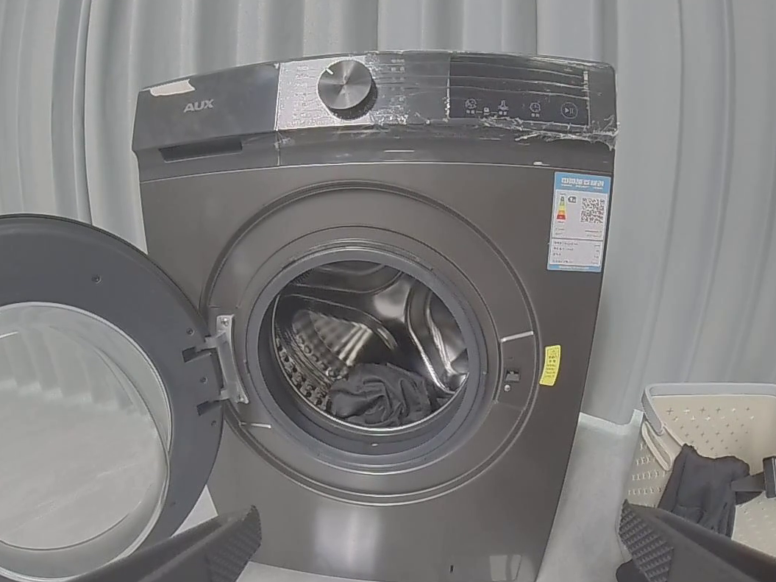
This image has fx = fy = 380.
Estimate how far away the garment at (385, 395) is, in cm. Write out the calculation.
True size ≈ 17.2 cm
Edge pixels: (329, 395), (429, 395)
Size in the image = 429 - 329 = 100 px
Distance = focal length * true size / size in the image = 380 * 17.2 / 100 = 65.4 cm
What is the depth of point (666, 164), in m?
0.866
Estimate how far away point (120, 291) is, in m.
0.346
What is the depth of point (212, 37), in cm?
78.1
